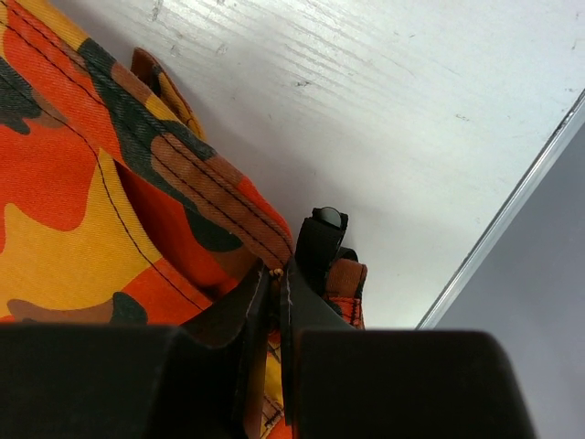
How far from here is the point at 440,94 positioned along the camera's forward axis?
16.0cm

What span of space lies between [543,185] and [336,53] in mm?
131

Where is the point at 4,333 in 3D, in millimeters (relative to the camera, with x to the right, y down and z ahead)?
(-27, 10, 33)

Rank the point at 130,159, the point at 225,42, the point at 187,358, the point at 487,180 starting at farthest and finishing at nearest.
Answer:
the point at 487,180 → the point at 225,42 → the point at 130,159 → the point at 187,358

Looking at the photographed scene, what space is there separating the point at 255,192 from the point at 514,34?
132 mm

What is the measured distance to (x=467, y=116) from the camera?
0.165 metres

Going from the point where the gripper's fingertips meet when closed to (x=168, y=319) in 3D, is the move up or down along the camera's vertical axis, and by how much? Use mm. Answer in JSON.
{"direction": "down", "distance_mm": 24}

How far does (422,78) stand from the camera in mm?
156

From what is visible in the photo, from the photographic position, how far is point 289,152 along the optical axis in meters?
0.165

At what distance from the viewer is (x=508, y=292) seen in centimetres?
21.4

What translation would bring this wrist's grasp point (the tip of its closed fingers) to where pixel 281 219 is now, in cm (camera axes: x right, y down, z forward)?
(0.2, -1.8, -2.1)

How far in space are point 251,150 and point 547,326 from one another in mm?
200

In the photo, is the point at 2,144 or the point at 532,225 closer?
the point at 2,144

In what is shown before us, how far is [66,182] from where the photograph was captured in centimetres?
13.1

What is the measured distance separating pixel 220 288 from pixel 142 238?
3.8 cm

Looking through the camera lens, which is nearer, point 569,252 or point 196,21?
point 196,21

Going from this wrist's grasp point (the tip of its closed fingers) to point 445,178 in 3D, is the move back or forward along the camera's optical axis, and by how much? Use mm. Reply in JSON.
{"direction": "forward", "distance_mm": 29}

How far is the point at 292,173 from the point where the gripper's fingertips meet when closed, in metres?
0.046

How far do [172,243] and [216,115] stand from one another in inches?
2.28

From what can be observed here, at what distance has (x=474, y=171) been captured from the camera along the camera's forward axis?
0.178 meters

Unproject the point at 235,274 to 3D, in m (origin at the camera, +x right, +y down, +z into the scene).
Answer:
(-0.024, 0.021, 0.148)

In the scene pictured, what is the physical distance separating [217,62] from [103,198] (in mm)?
70

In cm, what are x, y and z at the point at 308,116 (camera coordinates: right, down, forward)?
(0.7, -4.8, 15.9)

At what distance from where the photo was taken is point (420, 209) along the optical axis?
0.185 m

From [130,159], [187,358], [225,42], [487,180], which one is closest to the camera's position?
[187,358]

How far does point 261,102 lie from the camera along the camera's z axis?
0.506 ft
